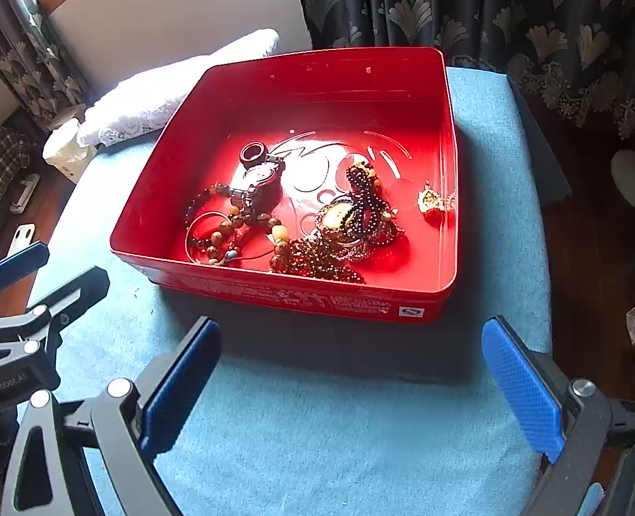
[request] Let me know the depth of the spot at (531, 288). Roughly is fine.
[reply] About 20 cm.
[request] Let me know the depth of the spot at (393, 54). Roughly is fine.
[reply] About 25 cm.
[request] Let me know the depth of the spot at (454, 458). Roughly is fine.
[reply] About 17 cm.
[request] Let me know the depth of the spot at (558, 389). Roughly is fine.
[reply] About 6 cm.
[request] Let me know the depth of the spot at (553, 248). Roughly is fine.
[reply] About 69 cm.
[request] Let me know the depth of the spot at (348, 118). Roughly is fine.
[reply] About 31 cm.
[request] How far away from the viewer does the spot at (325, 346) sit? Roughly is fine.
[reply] About 22 cm.
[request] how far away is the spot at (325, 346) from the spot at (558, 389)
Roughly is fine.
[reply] About 17 cm.
